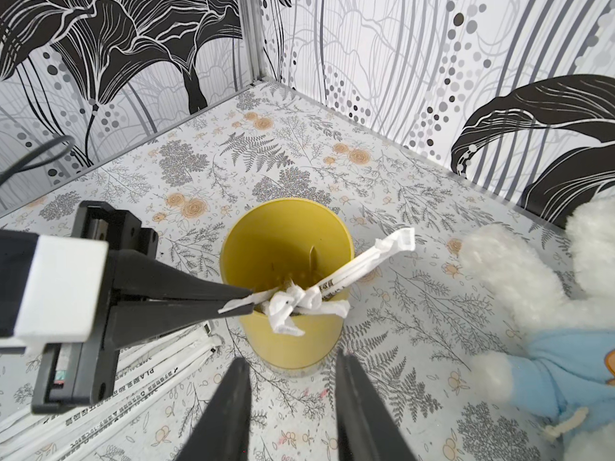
I need to center on the blue hoodie at x=572, y=372. Shift left or right? -> right
Please report the distance between the lens and the blue hoodie at x=572, y=372. (in mm) No need to be exact. -> 279
For the hand to aim right at the blue hoodie at x=572, y=372, up or down according to its camera? -> down
